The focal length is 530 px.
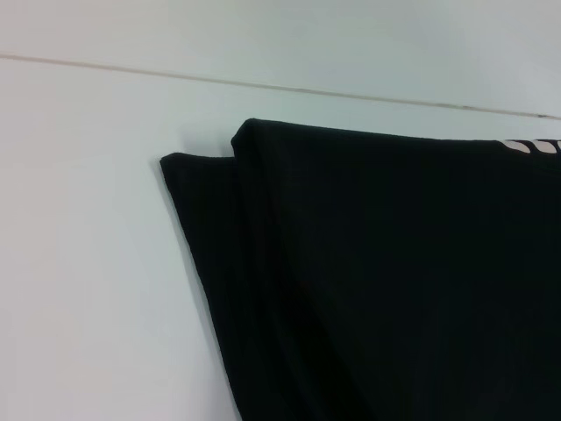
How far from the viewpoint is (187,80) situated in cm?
36.1

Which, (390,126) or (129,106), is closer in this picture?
(129,106)

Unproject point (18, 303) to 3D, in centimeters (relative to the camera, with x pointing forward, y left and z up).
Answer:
(22.3, 10.5, -3.7)

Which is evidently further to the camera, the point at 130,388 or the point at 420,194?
the point at 420,194

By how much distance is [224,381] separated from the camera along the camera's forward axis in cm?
23.6

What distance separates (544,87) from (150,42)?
1.482 feet

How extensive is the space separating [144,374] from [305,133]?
0.189 metres

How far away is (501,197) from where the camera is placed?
1.326ft

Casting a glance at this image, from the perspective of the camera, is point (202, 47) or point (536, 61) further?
point (536, 61)

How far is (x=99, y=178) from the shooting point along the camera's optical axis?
279mm

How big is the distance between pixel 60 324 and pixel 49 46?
18.8 cm

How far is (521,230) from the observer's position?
1.275 ft

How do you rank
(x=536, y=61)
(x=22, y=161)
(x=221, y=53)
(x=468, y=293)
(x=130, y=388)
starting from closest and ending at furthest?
(x=130, y=388)
(x=22, y=161)
(x=468, y=293)
(x=221, y=53)
(x=536, y=61)

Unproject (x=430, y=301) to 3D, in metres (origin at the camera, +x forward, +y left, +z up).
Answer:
(0.310, -0.090, -0.051)

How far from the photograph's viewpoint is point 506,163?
435mm

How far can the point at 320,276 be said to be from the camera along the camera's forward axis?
0.277 m

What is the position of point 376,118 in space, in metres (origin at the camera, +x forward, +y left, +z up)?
(0.422, -0.080, 0.075)

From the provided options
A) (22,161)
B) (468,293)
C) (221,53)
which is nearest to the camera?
(22,161)

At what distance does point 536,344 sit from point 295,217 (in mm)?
165

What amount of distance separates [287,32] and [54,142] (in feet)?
0.801

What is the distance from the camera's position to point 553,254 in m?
0.386

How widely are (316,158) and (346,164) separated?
25mm

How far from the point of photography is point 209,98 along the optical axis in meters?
0.358
